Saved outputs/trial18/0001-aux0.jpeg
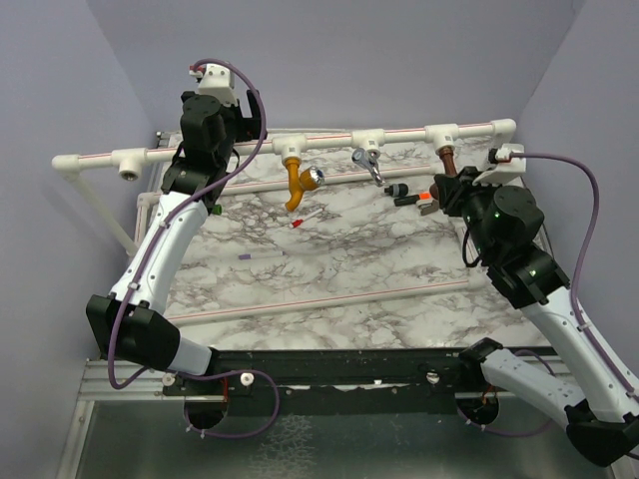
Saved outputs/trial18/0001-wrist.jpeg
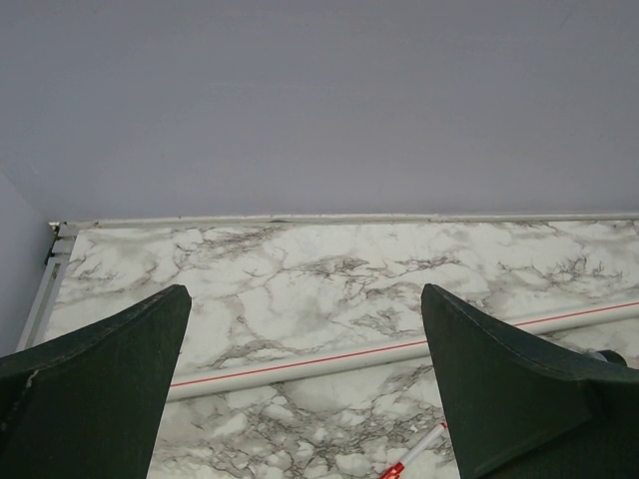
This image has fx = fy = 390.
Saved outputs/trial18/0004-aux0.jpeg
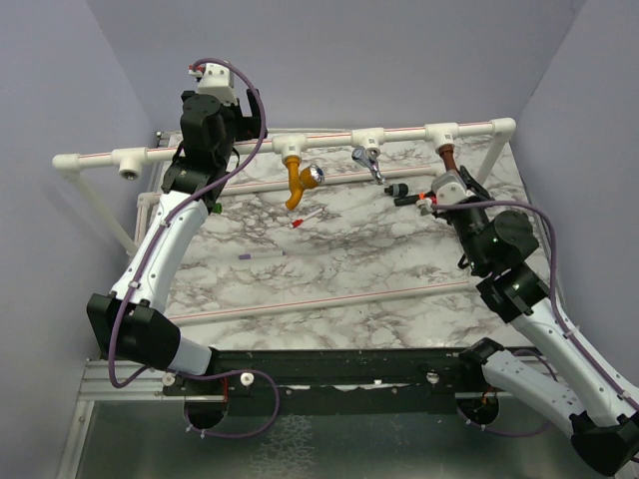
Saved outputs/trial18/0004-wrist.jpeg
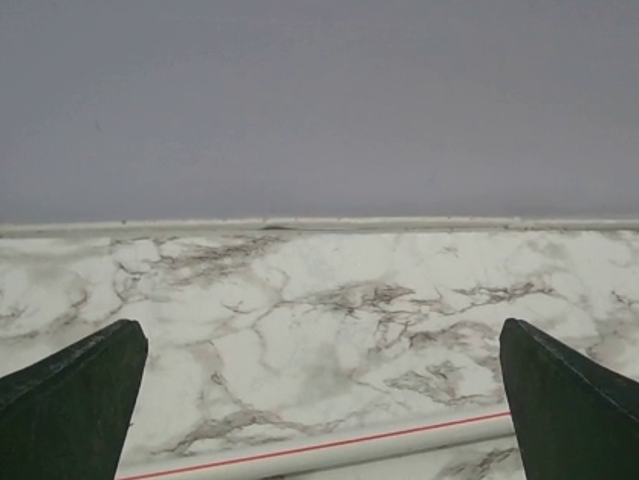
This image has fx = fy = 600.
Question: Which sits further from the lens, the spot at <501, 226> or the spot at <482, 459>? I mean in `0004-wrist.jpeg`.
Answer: The more distant is the spot at <501, 226>.

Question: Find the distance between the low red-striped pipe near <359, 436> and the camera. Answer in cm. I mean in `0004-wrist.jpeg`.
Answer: I'd say 49.6 cm.

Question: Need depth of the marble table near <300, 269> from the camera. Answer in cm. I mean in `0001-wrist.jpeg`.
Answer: Depth: 57.5 cm.

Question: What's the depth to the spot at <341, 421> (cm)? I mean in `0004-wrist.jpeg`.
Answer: Maybe 50.5 cm.

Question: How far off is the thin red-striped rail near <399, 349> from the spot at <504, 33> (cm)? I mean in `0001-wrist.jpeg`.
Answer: 38.4 cm or so.

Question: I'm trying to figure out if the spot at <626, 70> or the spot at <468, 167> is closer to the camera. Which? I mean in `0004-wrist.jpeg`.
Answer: The nearer one is the spot at <626, 70>.

